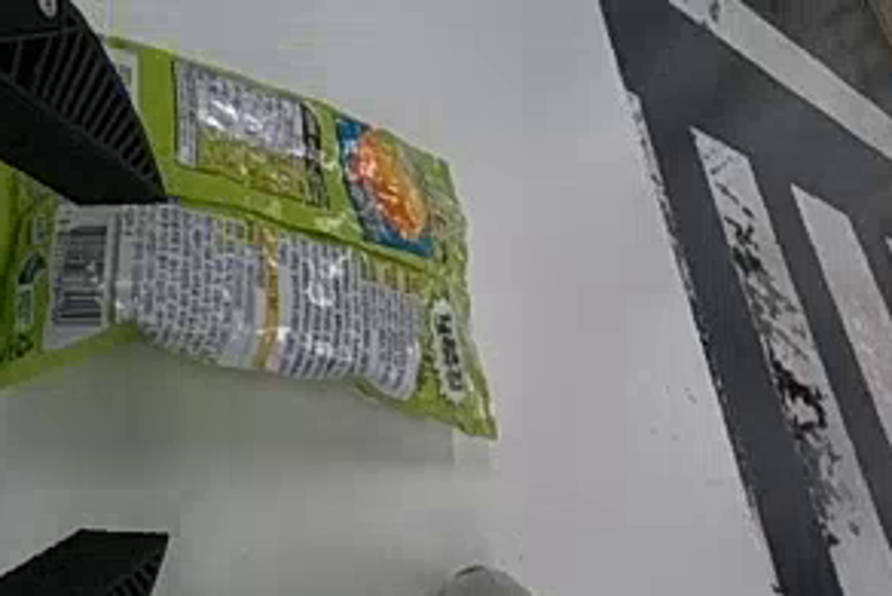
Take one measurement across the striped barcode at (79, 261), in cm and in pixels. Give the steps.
Real size ≈ 3.4 cm
Opposite edges: (79, 227), (79, 325)
Size in the image = 325 − 227 = 98 px
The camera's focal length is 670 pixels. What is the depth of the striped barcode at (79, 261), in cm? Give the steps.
Distance = focal length × real size ÷ size in the image = 670 × 3.4 ÷ 98 = 23.2 cm
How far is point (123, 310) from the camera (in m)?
0.22
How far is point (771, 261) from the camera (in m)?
2.55
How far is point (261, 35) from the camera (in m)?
0.39
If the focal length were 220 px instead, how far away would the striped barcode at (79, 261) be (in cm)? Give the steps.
Distance = focal length × real size ÷ size in the image = 220 × 3.4 ÷ 98 = 7.6 cm
